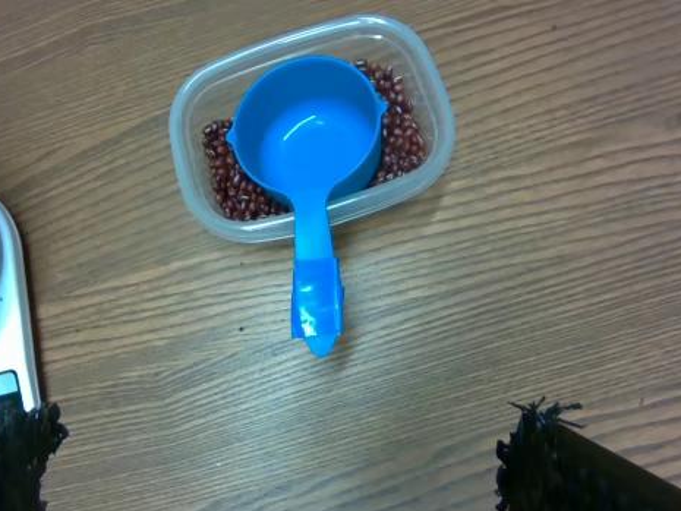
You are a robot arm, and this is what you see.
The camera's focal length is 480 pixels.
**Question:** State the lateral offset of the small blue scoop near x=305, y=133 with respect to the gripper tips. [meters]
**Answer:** 0.013 to the right

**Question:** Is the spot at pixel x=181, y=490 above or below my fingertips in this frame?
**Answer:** below

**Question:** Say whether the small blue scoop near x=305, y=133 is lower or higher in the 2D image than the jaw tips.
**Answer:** higher

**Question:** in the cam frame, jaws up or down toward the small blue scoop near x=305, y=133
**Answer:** up

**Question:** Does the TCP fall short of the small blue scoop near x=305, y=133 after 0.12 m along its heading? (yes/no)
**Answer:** yes

